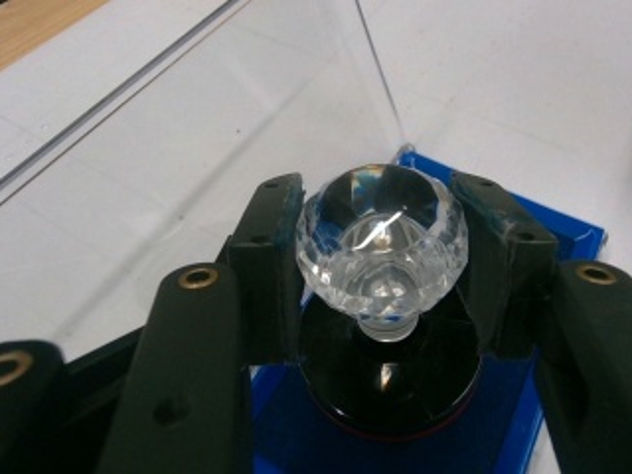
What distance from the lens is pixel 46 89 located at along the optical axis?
23.8 centimetres

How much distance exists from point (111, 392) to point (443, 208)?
0.241 feet

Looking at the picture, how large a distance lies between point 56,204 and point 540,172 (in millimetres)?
215

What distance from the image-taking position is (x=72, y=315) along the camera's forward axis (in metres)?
0.168

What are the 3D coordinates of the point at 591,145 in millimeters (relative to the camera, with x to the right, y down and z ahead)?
(130, -43, 190)

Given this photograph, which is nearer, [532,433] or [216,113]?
[532,433]

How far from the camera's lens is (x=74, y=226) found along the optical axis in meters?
0.190

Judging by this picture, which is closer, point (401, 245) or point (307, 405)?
point (401, 245)

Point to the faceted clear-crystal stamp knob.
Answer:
(382,243)

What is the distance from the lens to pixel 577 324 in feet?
0.212

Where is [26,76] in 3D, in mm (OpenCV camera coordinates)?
(-157, -88, 245)

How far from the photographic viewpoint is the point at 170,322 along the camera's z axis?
2.65 inches

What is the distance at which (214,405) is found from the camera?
53 millimetres

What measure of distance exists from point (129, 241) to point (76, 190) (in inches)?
1.63

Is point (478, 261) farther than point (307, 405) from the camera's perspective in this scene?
No

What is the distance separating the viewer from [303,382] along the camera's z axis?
0.429 ft

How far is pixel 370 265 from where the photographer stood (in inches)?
3.62
